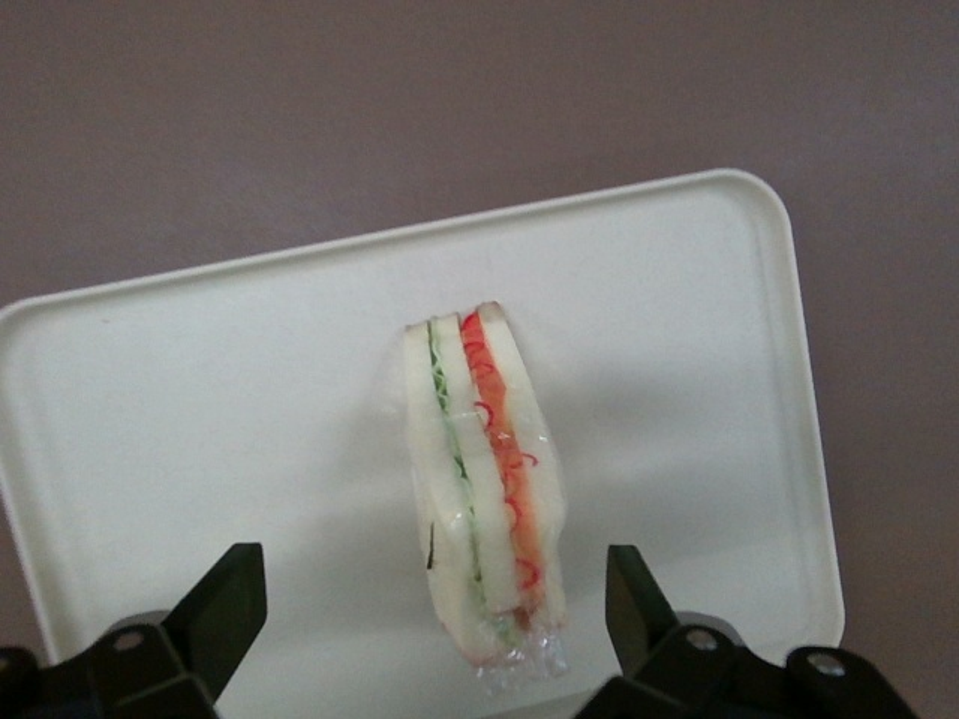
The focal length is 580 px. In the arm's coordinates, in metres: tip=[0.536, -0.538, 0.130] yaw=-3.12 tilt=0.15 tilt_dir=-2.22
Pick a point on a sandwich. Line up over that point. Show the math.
Sandwich: pixel (483, 487)
Going straight down, the gripper lands at: (437, 503)
Error right in the picture ≈ 0.017 m
Error up in the picture ≈ 0.005 m
Picture right, in the arm's axes = (cos(yaw), sin(yaw)) = (cos(-3.12), sin(-3.12)) = (-1.000, -0.022)
Picture up, in the arm's axes = (-sin(yaw), cos(yaw)) = (0.022, -1.000)
Move = error right × picture right + error up × picture up = 0.017 × (-1.000, -0.022) + 0.005 × (0.022, -1.000) = (-0.017, -0.005) m
Target = tip + move = (0.536, -0.538) + (-0.017, -0.005) = (0.519, -0.543) m
Distance to move = √((-0.017)² + (-0.005)²) = 0.018 m
Lined up to begin with (within 0.02 m)? 0.018 < 0.02, so yes
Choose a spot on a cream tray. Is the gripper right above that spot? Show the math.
Cream tray: pixel (225, 390)
Going straight down, the gripper lands at: (437, 503)
Error right in the picture ≈ -0.096 m
Error up in the picture ≈ 0.038 m
Picture right, in the arm's axes = (cos(yaw), sin(yaw)) = (cos(-3.12), sin(-3.12)) = (-1.000, -0.022)
Picture up, in the arm's axes = (-sin(yaw), cos(yaw)) = (0.022, -1.000)
Move = error right × picture right + error up × picture up = -0.096 × (-1.000, -0.022) + 0.038 × (0.022, -1.000) = (0.097, -0.036) m
Target = tip + move = (0.536, -0.538) + (0.097, -0.036) = (0.633, -0.574) m
Distance to move = √(0.097² + (-0.036)²) = 0.103 m
Lined up (within 0.02 m)? 0.103 ≥ 0.02, so no
